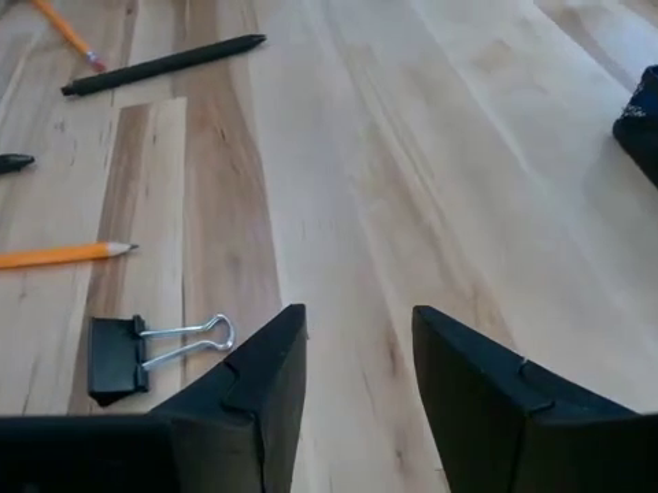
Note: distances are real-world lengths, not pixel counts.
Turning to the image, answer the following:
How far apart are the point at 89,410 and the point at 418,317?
13.9 centimetres

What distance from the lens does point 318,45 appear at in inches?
12.71

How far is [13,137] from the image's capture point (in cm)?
27.9

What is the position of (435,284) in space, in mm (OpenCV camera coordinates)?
(46, 16, 194)

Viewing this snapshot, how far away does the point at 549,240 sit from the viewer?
204 millimetres

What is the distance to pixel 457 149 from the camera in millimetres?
245

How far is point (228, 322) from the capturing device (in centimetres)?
18.7

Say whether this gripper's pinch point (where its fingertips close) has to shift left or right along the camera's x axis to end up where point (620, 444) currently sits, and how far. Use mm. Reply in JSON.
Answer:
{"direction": "right", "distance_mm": 19}

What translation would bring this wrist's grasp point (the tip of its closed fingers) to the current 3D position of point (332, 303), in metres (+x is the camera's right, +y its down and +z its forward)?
(-0.007, 0.006, 0.082)

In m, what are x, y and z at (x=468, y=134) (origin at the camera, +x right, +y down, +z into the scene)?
(0.079, -0.063, 0.252)

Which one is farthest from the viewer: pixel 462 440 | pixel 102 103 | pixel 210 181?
pixel 102 103

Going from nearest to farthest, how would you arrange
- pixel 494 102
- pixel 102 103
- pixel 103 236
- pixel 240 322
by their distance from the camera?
pixel 240 322 → pixel 103 236 → pixel 494 102 → pixel 102 103

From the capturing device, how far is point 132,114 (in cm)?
28.6

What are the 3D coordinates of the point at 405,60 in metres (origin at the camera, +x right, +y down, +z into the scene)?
(0.052, -0.127, 0.303)

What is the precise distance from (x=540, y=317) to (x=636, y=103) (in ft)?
0.432

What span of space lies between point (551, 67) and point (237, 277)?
0.243 m

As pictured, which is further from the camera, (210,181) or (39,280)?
(210,181)

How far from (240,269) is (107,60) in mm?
234

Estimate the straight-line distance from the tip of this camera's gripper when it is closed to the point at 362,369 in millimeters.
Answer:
69

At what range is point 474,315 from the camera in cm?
18.3

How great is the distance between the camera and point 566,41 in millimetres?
305

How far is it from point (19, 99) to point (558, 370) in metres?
0.367

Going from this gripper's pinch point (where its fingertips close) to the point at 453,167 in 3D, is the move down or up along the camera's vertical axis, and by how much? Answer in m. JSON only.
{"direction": "up", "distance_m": 0.060}

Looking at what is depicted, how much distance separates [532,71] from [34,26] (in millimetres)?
401

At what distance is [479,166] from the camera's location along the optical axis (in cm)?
23.6

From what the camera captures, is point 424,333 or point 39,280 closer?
point 424,333

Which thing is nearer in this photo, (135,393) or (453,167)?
(135,393)
